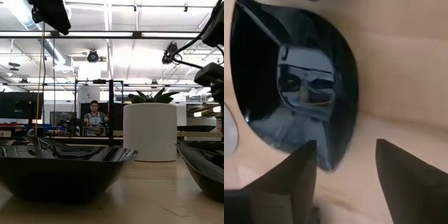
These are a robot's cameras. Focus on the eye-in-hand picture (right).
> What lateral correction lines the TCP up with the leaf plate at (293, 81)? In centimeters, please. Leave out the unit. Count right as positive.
-3.1
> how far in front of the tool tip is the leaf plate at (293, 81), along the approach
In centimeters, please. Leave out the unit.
2.2
